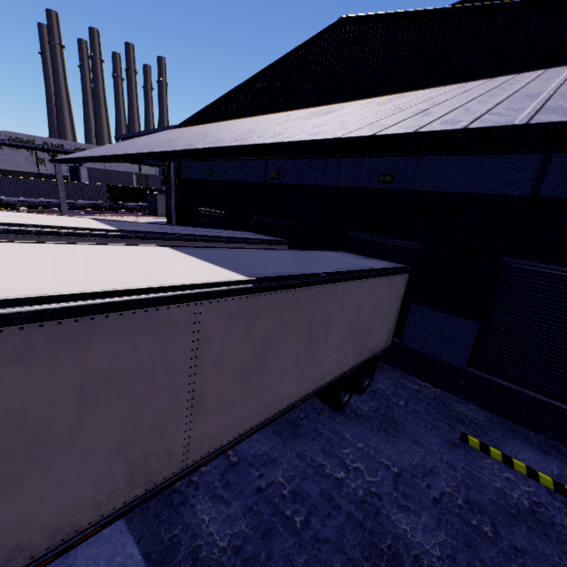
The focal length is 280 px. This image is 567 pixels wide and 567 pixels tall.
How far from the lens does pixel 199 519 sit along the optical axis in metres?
4.75

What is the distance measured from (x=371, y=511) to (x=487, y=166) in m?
8.44

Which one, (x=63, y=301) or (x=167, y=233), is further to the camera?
(x=167, y=233)

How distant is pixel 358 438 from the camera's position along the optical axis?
6.99 meters

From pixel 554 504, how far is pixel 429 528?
315 centimetres

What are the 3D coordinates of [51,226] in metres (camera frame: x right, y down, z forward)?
(-5.03, -1.24, 6.15)

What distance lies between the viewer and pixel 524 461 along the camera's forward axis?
700 centimetres

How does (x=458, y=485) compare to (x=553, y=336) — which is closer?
(x=458, y=485)

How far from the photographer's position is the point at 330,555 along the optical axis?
450 cm

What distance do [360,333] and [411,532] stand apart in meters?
3.90

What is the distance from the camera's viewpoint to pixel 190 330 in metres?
3.44

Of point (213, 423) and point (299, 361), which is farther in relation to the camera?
point (299, 361)

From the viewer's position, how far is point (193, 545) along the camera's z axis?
4.39m

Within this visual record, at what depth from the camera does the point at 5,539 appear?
8.37ft

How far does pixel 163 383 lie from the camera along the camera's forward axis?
11.0 feet

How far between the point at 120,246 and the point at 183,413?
3.08 meters

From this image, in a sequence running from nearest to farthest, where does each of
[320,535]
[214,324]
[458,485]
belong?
[214,324]
[320,535]
[458,485]

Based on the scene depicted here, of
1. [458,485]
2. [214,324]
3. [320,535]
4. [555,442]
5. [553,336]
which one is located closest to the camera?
[214,324]

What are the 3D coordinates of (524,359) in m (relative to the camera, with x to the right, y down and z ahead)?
(6.55, 2.05, 7.69)

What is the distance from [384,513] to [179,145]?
900cm

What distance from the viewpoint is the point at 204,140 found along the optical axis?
6906mm

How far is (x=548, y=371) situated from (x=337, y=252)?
6551 mm

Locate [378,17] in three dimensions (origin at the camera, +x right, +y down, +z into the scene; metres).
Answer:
(2.88, -8.05, 8.57)
